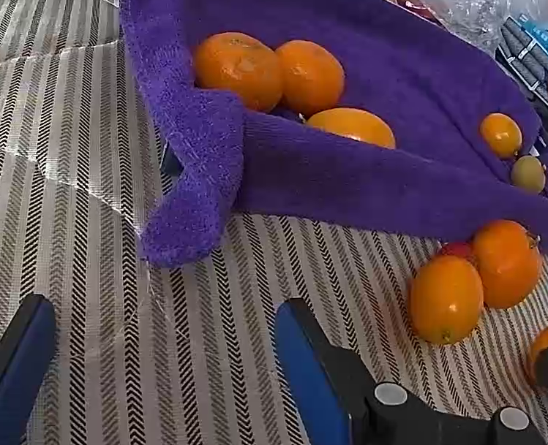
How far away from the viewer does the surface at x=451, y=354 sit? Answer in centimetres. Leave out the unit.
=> 17.9
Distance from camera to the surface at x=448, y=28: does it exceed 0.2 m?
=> Yes.
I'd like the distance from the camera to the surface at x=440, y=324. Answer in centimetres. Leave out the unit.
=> 16.1
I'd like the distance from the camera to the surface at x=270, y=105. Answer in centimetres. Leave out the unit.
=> 19.0
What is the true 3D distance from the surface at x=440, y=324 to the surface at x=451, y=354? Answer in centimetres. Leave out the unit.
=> 2.9
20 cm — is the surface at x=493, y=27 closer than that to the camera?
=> No.
